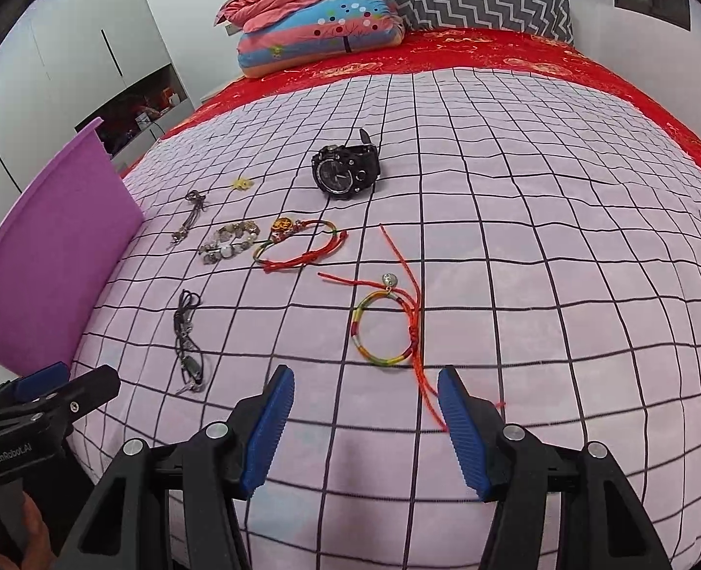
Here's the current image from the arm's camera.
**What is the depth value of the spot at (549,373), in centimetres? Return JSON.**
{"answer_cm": 14.0}

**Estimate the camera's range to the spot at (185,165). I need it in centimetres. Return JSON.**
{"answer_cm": 47.9}

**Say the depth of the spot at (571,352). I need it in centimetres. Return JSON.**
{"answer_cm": 14.2}

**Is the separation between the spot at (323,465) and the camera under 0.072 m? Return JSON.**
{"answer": false}

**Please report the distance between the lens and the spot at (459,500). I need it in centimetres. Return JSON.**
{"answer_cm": 11.5}

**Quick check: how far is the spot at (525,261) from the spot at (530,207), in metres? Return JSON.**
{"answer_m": 0.065}

